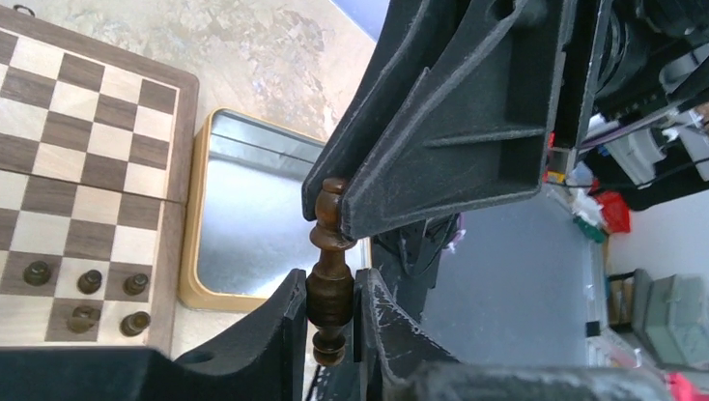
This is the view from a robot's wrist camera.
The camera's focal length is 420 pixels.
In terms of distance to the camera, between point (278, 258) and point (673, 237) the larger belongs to point (673, 237).
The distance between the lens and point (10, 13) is 0.343 m.
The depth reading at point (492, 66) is 0.139 m.
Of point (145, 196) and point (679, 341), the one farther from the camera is point (679, 341).
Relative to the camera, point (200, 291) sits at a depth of 0.327 m.
